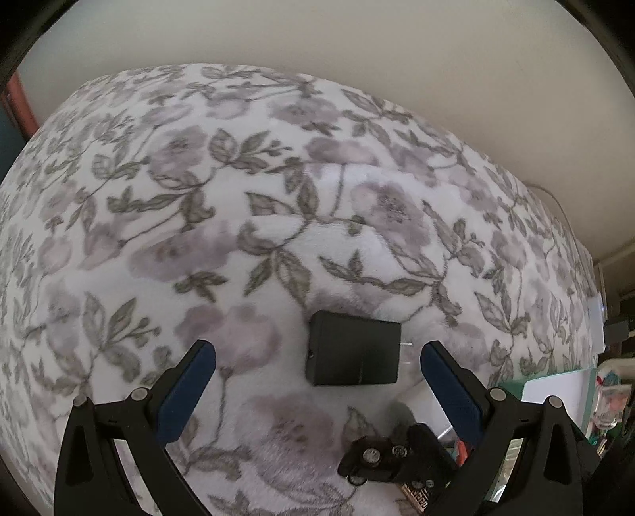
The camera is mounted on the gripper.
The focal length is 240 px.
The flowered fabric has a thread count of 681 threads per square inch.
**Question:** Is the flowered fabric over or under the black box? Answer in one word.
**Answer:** Under

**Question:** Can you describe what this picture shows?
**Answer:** A robot gripper with two dark fingers reaches over a white fabric surface printed with flowers and leaves, where a small black box lies, with some clutter at the right edge.

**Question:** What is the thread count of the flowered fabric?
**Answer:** The flowered fabric has a thread count of 681 threads per square inch.

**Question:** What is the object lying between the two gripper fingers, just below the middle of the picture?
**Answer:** A small black box

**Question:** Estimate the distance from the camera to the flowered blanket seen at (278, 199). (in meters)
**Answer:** Roughly 0.180 m.

